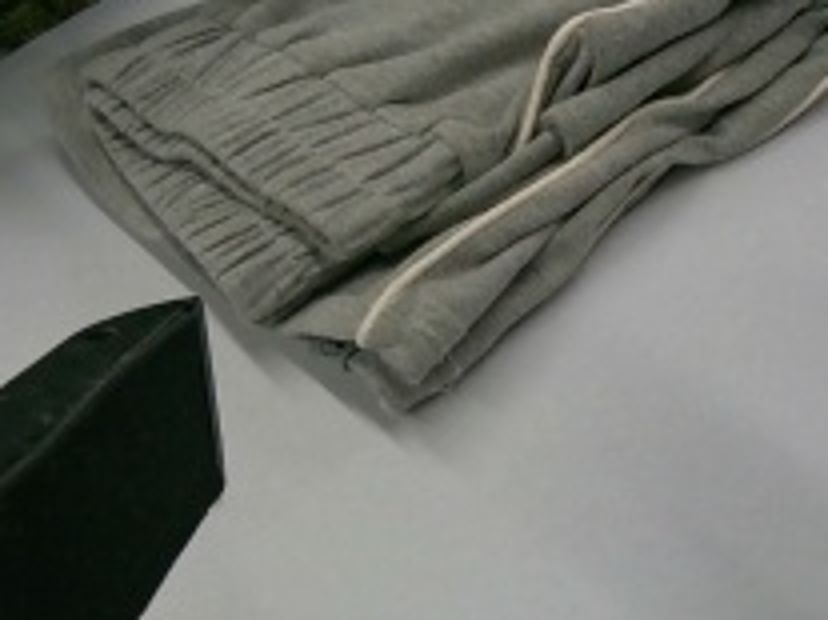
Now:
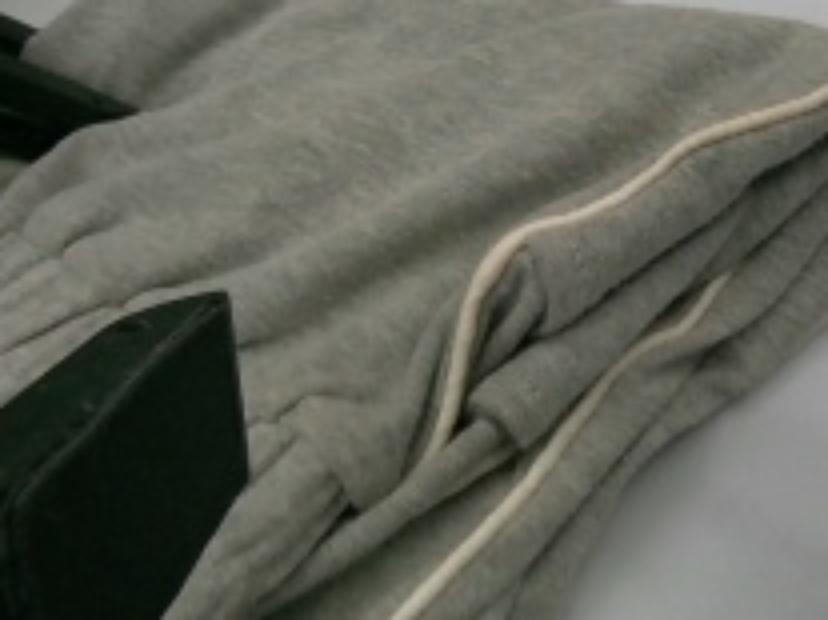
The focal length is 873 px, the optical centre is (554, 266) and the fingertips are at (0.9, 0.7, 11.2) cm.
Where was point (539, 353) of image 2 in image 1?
[586, 93]
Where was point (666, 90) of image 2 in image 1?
out of view
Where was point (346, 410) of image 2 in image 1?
[468, 126]
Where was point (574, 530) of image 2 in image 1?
[598, 201]
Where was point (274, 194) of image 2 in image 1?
[429, 17]
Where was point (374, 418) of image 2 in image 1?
[485, 131]
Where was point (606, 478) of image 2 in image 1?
[623, 173]
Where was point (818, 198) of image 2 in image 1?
[789, 27]
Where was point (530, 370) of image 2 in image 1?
[578, 100]
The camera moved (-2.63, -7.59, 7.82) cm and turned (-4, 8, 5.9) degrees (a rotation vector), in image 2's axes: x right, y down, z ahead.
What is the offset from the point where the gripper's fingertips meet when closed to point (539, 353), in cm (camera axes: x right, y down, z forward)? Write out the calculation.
Match in image 1: (586, 93)
Lens distortion: small
With the camera's turn undone = (586, 93) rotated by (4, -8, -5.9) degrees = (442, 31)
Disparity in y = 31 - 353 = -322 px
Pixels from centre = 31 - 266 = -235 px
Depth = (focal length × move down - pixels from centre × move ahead) / disparity = (873 × (-7.59) - (-235) × 7.82) / (-322) = (-6626.07 - (-1837.7)) / (-322) = -4788.37 / (-322) = 14.9 cm
Right of the camera = (x - centre x) × depth / focal length = (539 - 554) × 14.9 / 873 = -0.3 cm
Down from the camera = (y - centre y) × depth / focal length = (353 - 266) × 14.9 / 873 = 1.5 cm
From the fingertips = (right, down, depth) - fingertips = (-0.3, 1.5, 14.9) - (0.9, 0.7, 11.2) = (-1.2, 0.8, 3.7) cm
Between the fingers? no
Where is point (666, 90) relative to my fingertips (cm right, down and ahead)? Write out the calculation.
Match in image 1: out of view, so can't triangulate
Depth by eye ≈ 17.7 cm
Right of the camera = (x - centre x) × depth / focal length = (666 - 554) × 17.7 / 873 = 2.3 cm
Down from the camera = (y - centre y) × depth / focal length = (90 - 266) × 17.7 / 873 = -3.6 cm
From the fingertips = (right, down, depth) - fingertips = (2.3, -3.6, 17.7) - (0.9, 0.7, 11.2) = (1.4, -4.3, 6.5) cm
Between the fingers? no
